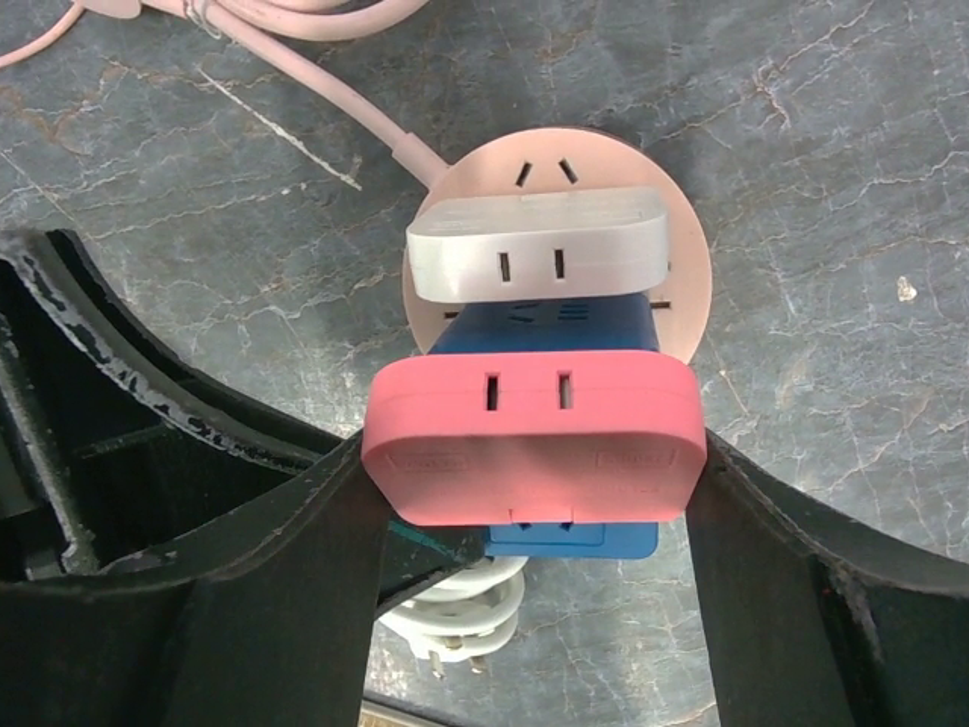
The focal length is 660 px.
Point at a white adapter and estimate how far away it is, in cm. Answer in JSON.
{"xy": [560, 243], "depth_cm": 14.9}
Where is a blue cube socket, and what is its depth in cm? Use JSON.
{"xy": [623, 541], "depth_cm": 17.4}
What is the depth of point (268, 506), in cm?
9.7
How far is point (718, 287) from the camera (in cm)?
23.9
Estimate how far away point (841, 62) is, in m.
0.215
